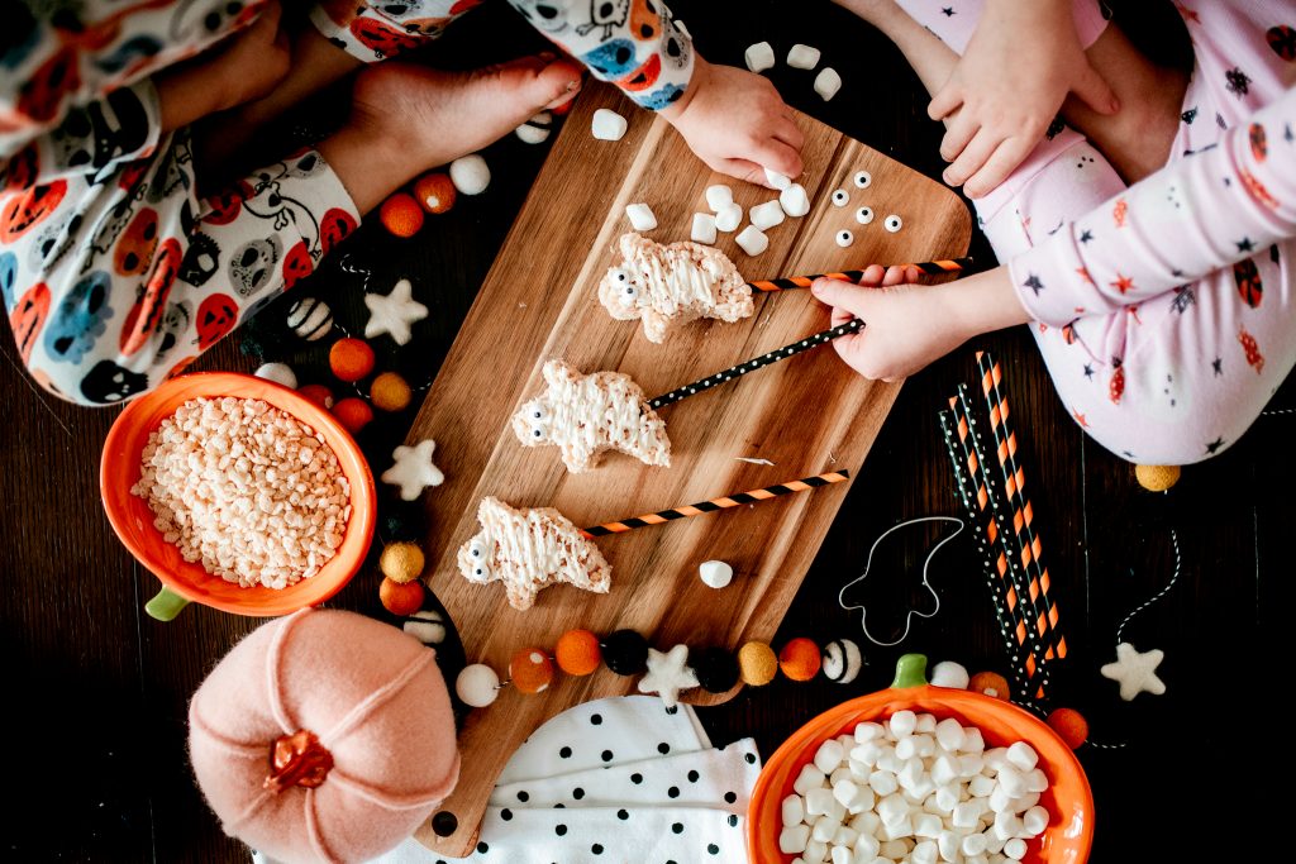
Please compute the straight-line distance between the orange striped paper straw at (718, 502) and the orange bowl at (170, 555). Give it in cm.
32.3 centimetres
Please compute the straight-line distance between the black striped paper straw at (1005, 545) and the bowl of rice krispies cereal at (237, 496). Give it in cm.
46.4 centimetres
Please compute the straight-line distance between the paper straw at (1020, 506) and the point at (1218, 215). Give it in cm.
21.0 centimetres
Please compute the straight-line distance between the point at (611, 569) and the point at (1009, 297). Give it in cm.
28.4 centimetres
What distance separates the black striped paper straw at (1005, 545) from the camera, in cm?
77.5 centimetres
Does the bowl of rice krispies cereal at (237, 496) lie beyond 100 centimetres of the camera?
no
